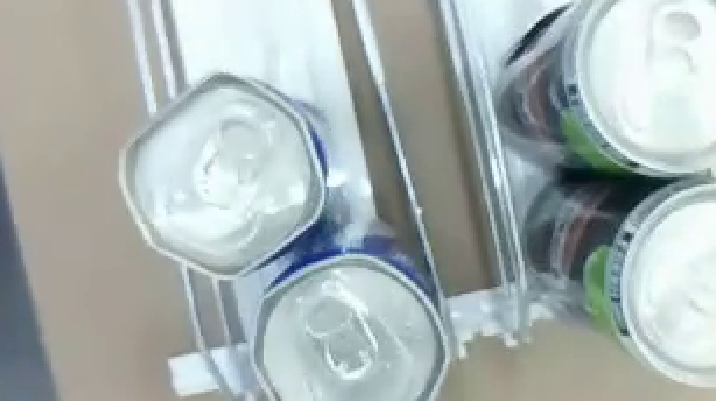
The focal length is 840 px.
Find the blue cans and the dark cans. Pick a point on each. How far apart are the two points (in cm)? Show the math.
Blue cans: at (346, 341), depth: about 21.3 cm
Dark cans: at (703, 276), depth: about 21.2 cm
Difference across the image: about 9.5 cm
Depth difference = 21.3 - 21.2 = 0.1 cm
Total distance = sqrt(difference across the image^2 + depth difference^2) = sqrt(9.5^2 + 0.1^2) = 9.5 cm
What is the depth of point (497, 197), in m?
0.349
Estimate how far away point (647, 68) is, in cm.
20.6
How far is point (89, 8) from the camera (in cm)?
33.8
